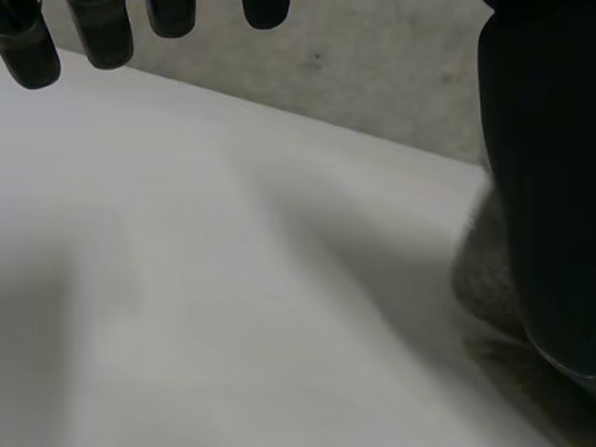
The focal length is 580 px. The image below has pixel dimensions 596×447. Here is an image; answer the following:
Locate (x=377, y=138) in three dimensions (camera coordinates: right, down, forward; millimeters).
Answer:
(110, -118, 812)

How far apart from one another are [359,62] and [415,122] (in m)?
0.131

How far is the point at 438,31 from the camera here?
782 mm

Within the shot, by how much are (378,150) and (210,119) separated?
0.251m

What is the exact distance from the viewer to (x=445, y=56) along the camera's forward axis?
2.634 feet

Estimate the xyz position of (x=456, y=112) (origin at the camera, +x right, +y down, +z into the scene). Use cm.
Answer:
(23.1, -16.2, 85.0)

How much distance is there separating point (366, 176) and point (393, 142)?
25.0cm

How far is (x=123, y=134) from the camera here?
0.440 metres

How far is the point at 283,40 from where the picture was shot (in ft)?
2.353

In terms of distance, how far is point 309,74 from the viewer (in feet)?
2.456

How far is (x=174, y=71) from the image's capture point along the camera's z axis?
27.25 inches

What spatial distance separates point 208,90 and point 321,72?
15.0cm

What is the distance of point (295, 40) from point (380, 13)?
11.7 centimetres

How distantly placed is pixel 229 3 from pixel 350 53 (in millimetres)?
171

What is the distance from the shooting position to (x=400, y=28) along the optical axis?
761mm

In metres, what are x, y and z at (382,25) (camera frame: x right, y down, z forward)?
(0.109, -0.255, 0.753)

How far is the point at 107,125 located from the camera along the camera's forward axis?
0.444 metres

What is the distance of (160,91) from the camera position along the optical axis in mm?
611
